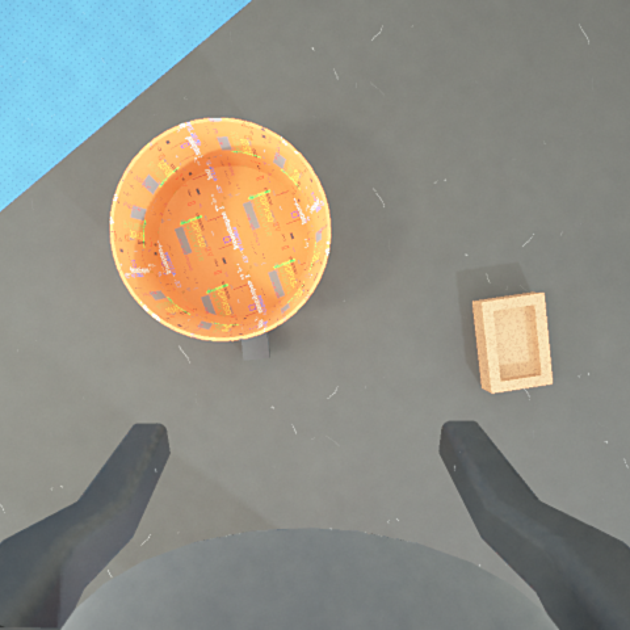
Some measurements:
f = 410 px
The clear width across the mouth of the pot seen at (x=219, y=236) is 141 mm.
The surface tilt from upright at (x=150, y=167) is 3°.
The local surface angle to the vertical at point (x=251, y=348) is 90°.
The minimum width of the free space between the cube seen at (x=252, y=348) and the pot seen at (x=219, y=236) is 9 mm.
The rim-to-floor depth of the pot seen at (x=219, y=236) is 79 mm.
